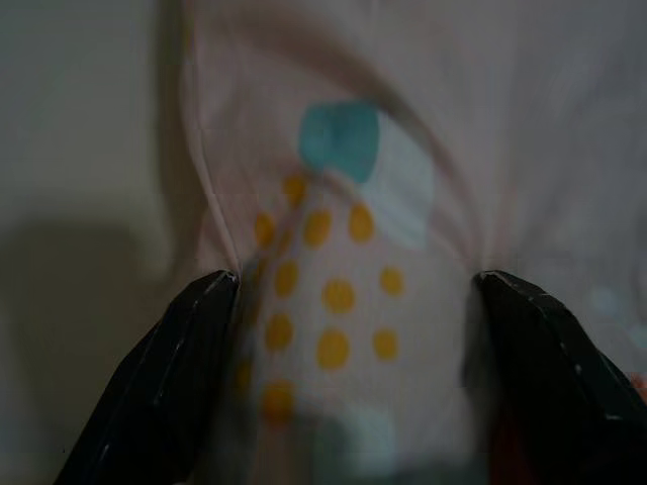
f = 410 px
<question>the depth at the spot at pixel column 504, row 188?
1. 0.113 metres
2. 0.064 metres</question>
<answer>1</answer>
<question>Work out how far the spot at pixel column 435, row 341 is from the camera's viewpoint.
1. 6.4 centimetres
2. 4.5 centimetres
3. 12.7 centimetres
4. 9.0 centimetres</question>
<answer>4</answer>
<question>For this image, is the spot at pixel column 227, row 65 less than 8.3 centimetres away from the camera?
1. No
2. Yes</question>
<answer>1</answer>
